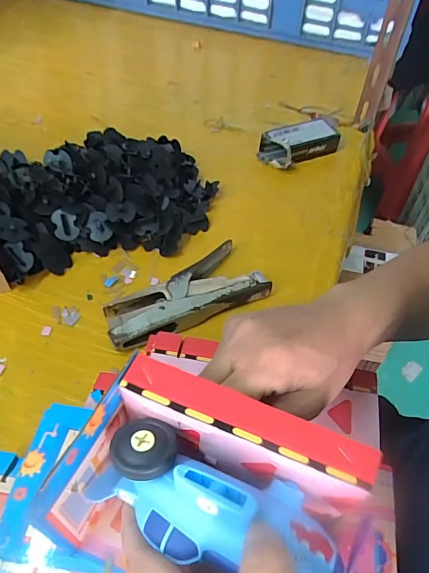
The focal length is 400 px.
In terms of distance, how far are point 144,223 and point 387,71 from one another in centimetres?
43.8

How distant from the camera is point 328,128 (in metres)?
0.69

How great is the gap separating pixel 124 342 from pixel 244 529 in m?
0.25

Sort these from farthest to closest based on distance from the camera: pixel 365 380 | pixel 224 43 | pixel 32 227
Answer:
pixel 224 43, pixel 32 227, pixel 365 380

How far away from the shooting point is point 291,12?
931 mm

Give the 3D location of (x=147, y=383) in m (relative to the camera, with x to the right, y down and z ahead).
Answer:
(-0.038, 0.060, 0.225)

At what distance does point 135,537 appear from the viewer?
193 mm

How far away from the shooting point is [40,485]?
0.867 ft

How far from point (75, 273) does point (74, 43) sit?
0.62 m

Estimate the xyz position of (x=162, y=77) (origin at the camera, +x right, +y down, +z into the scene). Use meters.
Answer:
(-0.088, -0.345, 0.837)

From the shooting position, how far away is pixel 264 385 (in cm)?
23.3

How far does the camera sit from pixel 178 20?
3.317 ft

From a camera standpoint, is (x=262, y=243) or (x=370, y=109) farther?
(x=370, y=109)

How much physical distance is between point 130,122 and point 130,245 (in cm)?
29.3

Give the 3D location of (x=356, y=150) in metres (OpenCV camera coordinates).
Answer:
(0.225, -0.192, 0.691)

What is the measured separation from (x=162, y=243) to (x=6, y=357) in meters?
0.22

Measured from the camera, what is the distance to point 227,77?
86.1cm

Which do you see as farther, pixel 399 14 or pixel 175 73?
pixel 175 73

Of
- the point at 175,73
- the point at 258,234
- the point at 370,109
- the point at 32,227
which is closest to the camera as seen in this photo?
the point at 32,227

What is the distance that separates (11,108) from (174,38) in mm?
400

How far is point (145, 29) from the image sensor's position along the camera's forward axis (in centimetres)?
99.1

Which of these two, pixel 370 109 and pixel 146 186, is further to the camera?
pixel 370 109

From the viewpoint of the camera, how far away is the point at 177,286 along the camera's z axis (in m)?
0.45
